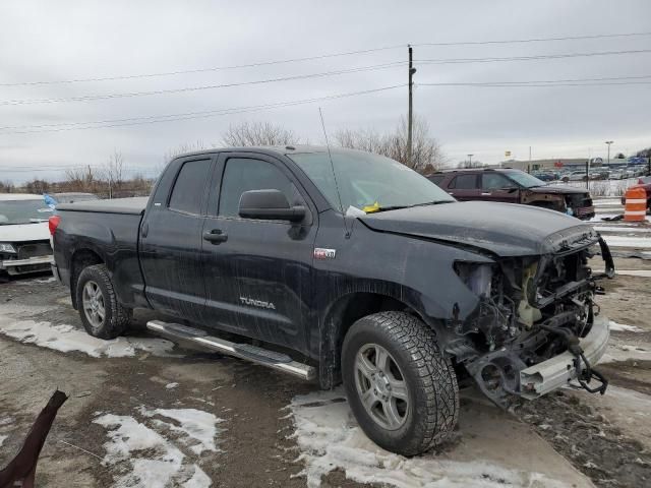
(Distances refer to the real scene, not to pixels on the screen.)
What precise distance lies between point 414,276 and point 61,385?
10.7 ft

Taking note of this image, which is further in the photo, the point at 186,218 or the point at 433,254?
the point at 186,218

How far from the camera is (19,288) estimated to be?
8836mm

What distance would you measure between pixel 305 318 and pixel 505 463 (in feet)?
4.87

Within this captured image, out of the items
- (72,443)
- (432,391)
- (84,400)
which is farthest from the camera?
(84,400)

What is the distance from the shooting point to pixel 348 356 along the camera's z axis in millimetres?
3283

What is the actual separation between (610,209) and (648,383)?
18.7 metres

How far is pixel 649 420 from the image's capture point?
3455 millimetres

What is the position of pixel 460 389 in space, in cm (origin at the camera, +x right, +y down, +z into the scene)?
(87, 94, 340)

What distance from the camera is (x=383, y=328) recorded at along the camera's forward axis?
120 inches

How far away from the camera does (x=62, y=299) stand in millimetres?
7887

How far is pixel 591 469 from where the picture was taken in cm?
294

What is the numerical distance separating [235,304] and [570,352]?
7.65 feet

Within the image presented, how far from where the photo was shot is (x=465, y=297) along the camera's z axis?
278 centimetres

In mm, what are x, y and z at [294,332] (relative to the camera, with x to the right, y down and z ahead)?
(-214, 614, 3631)

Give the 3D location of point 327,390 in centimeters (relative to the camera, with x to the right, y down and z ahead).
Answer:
(1, 116, 416)

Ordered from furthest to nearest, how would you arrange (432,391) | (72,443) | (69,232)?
(69,232)
(72,443)
(432,391)

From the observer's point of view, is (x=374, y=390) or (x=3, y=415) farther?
(x=3, y=415)

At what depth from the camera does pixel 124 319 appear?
5.52 meters

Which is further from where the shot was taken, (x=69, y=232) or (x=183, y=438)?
(x=69, y=232)

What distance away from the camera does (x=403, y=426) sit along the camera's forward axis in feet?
9.92

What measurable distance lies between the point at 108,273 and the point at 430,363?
12.6 ft

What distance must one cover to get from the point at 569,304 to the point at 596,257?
6698 millimetres
